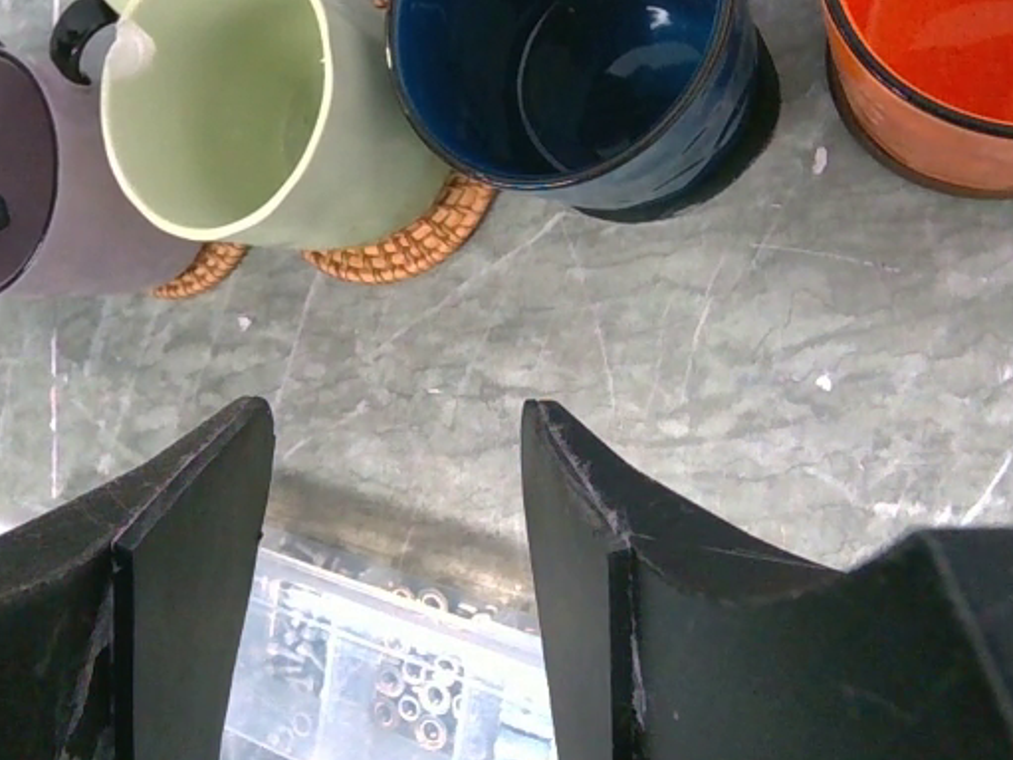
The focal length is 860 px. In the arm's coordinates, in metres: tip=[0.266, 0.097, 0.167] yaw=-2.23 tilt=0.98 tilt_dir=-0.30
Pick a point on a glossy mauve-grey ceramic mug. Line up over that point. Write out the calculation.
Glossy mauve-grey ceramic mug: at (0, 122)
Going straight down, the gripper lands at: (637, 370)
Offset right in the picture ≈ -0.222 m
Offset up in the picture ≈ 0.092 m
Picture right, in the arm's axes = (cos(yaw), sin(yaw)) = (cos(-2.23), sin(-2.23)) = (-0.612, -0.790)
Picture up, in the arm's axes = (-sin(yaw), cos(yaw)) = (0.790, -0.612)
Move = offset right * picture right + offset up * picture up = -0.222 * (-0.612, -0.790) + 0.092 * (0.790, -0.612) = (0.209, 0.119) m
Goal = tip + move = (0.266, 0.097) + (0.209, 0.119) = (0.475, 0.216) m
Distance to move = sqrt(0.209^2 + 0.119^2) = 0.241 m
Lined up to begin with (within 0.02 m)? 0.241 >= 0.02, so no
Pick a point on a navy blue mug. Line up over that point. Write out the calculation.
Navy blue mug: at (577, 52)
Going straight down, the gripper lands at: (637, 370)
Offset right in the picture ≈ -0.016 m
Offset up in the picture ≈ 0.106 m
Picture right, in the arm's axes = (cos(yaw), sin(yaw)) = (cos(-2.23), sin(-2.23)) = (-0.612, -0.790)
Picture up, in the arm's axes = (-sin(yaw), cos(yaw)) = (0.790, -0.612)
Move = offset right * picture right + offset up * picture up = -0.016 * (-0.612, -0.790) + 0.106 * (0.790, -0.612) = (0.094, -0.052) m
Goal = tip + move = (0.266, 0.097) + (0.094, -0.052) = (0.360, 0.045) m
Distance to move = sqrt(0.094^2 + (-0.052)^2) = 0.107 m
Lined up to begin with (within 0.02 m)? 0.107 >= 0.02, so no
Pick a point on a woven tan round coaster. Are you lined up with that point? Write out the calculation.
Woven tan round coaster: at (427, 241)
Going straight down, the gripper lands at: (637, 370)
Offset right in the picture ≈ -0.075 m
Offset up in the picture ≈ 0.046 m
Picture right, in the arm's axes = (cos(yaw), sin(yaw)) = (cos(-2.23), sin(-2.23)) = (-0.612, -0.790)
Picture up, in the arm's axes = (-sin(yaw), cos(yaw)) = (0.790, -0.612)
Move = offset right * picture right + offset up * picture up = -0.075 * (-0.612, -0.790) + 0.046 * (0.790, -0.612) = (0.082, 0.031) m
Goal = tip + move = (0.266, 0.097) + (0.082, 0.031) = (0.348, 0.128) m
Distance to move = sqrt(0.082^2 + 0.031^2) = 0.088 m
Lined up (within 0.02 m)? 0.088 >= 0.02, so no
